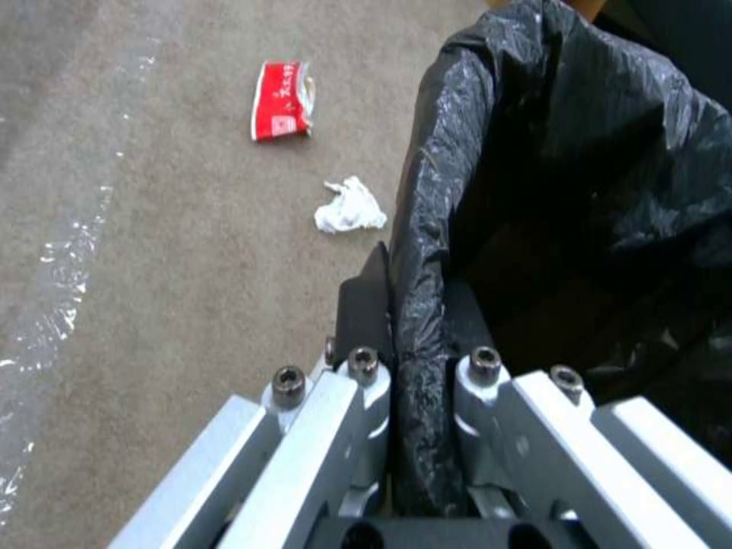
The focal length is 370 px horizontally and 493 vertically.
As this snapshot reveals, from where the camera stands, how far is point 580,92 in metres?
0.139

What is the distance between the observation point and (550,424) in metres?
0.069

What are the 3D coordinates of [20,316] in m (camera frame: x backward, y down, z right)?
(-0.367, 0.031, -0.345)

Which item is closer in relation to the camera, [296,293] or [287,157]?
[296,293]

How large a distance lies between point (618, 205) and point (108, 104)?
2.018 ft

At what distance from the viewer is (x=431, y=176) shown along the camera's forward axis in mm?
103

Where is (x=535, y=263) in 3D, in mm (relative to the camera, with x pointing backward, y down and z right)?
(-193, -4, 89)

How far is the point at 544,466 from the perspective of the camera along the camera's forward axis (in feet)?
0.230

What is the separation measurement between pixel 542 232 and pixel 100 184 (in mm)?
509

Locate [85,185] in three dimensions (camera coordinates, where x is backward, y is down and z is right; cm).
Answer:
(-45.4, -8.2, -34.6)

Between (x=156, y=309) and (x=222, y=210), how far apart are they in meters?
0.138

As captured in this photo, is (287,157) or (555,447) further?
(287,157)

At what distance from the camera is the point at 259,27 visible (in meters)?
0.733

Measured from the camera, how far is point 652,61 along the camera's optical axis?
142 mm

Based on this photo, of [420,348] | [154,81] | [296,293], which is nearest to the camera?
[420,348]

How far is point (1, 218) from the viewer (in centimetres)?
40.1

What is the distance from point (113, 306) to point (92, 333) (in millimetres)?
29

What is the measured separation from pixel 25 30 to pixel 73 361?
0.408 m

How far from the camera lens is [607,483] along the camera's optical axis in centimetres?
5.8

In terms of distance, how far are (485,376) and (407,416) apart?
0.065 ft

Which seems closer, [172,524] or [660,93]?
[172,524]

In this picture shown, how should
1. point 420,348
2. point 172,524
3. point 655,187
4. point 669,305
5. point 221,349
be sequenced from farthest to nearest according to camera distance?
1. point 221,349
2. point 669,305
3. point 655,187
4. point 420,348
5. point 172,524

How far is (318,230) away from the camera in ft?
1.821
